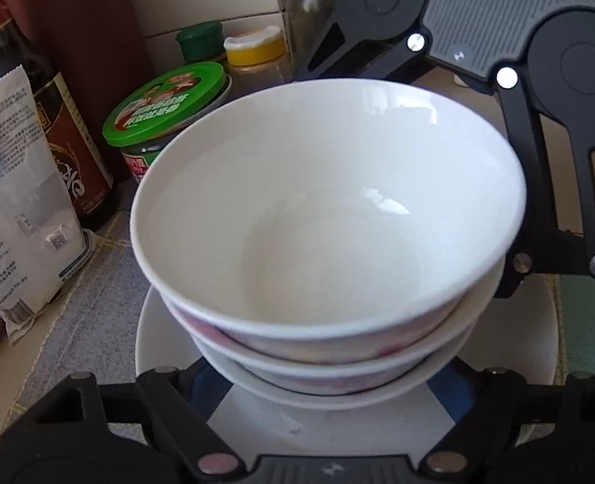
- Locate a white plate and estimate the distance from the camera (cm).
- [164, 344], 15.9 centimeters
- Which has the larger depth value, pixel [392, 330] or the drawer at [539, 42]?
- I don't see the drawer anywhere in the frame.
